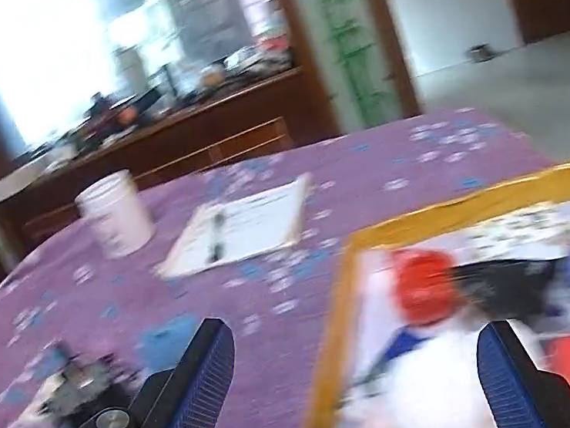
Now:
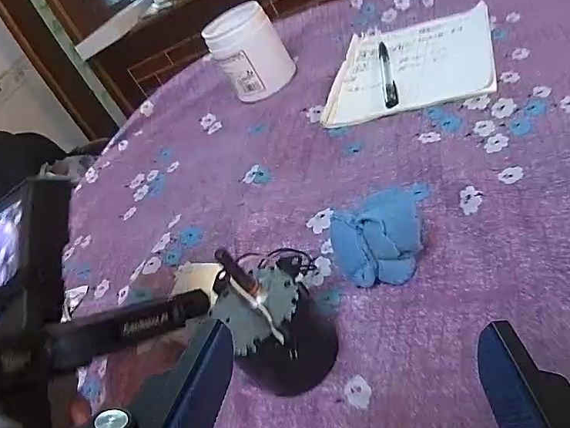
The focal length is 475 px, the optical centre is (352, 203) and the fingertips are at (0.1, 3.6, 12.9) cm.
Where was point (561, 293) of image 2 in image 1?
[299, 382]
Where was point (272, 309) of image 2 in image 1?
[92, 387]
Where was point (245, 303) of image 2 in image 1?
[74, 386]
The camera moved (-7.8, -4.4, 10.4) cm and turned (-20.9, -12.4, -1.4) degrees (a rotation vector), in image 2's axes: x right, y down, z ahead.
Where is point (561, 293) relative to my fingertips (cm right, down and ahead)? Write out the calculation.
In image 1: (299, 382)
Lens distortion: too large to triangulate
Estimated depth: about 23.3 cm
Right of the camera: about 11.2 cm
Down from the camera: about 4.8 cm
Offset = (right, down, depth) - fingertips = (11.2, 4.8, 23.3) - (0.1, 3.6, 12.9) = (11.1, 1.2, 10.4) cm
Between the fingers? no
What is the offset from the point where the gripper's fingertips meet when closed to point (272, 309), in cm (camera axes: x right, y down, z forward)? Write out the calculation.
In image 1: (92, 387)
Lens distortion: too large to triangulate
Estimated depth: about 23.9 cm
Right of the camera: about -4.2 cm
Down from the camera: about 5.5 cm
Offset = (right, down, depth) - fingertips = (-4.2, 5.5, 23.9) - (0.1, 3.6, 12.9) = (-4.3, 1.9, 11.0) cm
Between the fingers? no
